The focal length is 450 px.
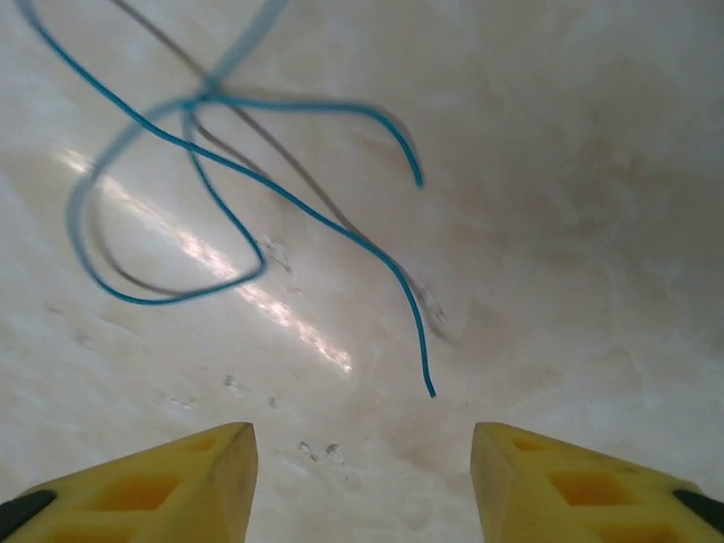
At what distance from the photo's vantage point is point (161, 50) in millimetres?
126

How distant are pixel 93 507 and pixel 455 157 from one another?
0.383 feet

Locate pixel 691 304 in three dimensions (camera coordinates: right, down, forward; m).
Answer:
(0.107, 0.009, 0.143)

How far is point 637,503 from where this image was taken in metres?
0.061

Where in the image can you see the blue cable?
(339, 232)

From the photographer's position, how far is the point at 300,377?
0.522 feet

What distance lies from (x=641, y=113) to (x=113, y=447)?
0.710 ft

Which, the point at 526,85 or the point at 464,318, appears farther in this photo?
the point at 464,318

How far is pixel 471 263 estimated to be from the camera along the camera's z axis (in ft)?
0.465

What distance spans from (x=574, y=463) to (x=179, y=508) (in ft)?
0.198

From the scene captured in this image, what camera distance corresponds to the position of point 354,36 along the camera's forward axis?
12.2 centimetres

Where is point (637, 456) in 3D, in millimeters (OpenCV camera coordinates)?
(102, 67, 163)

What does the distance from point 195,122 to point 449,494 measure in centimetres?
16.1

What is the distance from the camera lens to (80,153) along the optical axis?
5.38 inches

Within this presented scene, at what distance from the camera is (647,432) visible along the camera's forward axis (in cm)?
15.9

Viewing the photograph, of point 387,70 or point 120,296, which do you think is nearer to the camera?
point 387,70

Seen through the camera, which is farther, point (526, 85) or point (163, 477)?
point (526, 85)

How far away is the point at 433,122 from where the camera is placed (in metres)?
0.129
